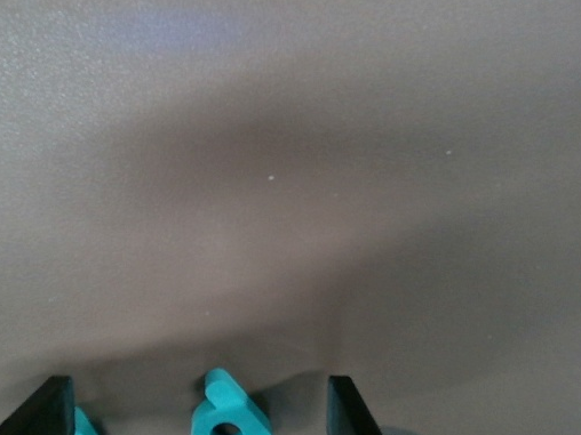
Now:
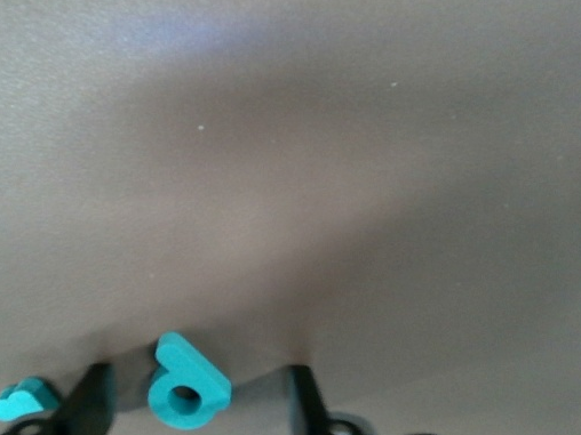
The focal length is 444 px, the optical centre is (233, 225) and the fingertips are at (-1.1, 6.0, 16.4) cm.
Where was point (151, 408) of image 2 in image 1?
out of view
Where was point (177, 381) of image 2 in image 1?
[222, 418]
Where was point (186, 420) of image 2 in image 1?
out of view
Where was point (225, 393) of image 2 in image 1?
[267, 431]
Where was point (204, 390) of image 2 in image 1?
[246, 426]
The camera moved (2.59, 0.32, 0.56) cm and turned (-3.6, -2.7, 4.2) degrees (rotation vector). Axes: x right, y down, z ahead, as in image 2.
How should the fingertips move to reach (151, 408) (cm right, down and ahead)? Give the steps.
Match in image 1: out of view, so can't triangulate
Depth by eye ≈ 14.8 cm
Right of the camera = (x - centre x) · depth / focal length = (151 - 233) · 14.8 / 444 = -2.7 cm
Down from the camera = (y - centre y) · depth / focal length = (408 - 225) · 14.8 / 444 = 6.1 cm
Offset = (right, down, depth) - fingertips = (-2.7, 6.1, 14.8) - (-1.1, 6.0, 16.4) = (-1.6, 0.1, -1.6) cm
Would the fingertips close on that exact spot? yes
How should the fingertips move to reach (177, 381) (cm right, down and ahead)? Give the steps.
Match in image 1: (222, 418)
Lens distortion: small
With the camera's turn undone = (222, 418) rotated by (3.6, 2.7, -4.2) degrees = (256, 385)
Shift in x = 256 - 177 = 79 px
Pixels from centre = 256 - 233 = 23 px
Depth = (focal length · move right - pixels from centre · move ahead) / shift = (444 · 2.59 - 23 · 0.56) / 79 = (1149.96 - 12.88) / 79 = 1137.08 / 79 = 14.4 cm
Right of the camera = (x - centre x) · depth / focal length = (177 - 233) · 14.4 / 444 = -1.8 cm
Down from the camera = (y - centre y) · depth / focal length = (381 - 225) · 14.4 / 444 = 5.1 cm
Offset = (right, down, depth) - fingertips = (-1.8, 5.1, 14.4) - (-1.1, 6.0, 16.4) = (-0.7, -0.9, -2.0) cm
Would the fingertips close on that exact spot? maybe
